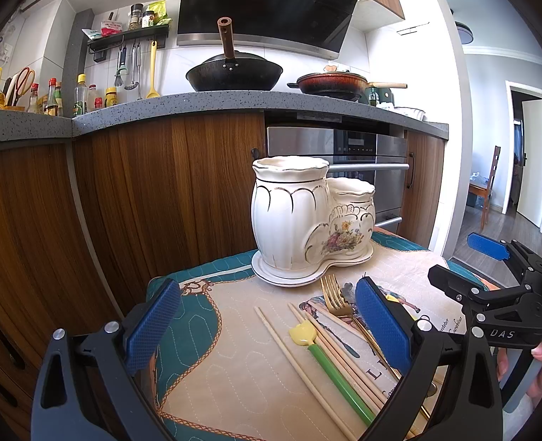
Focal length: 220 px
Give me the direct distance from pixel <89, 184> to pixel <224, 120>. Give it in inches. 13.6in.
Depth of pixel <168, 225> from the viewer? Give it in inches. 18.4in.
As seen in the photo, which lies farther from the camera: pixel <310, 364> or pixel <148, 287>? Pixel <148, 287>.
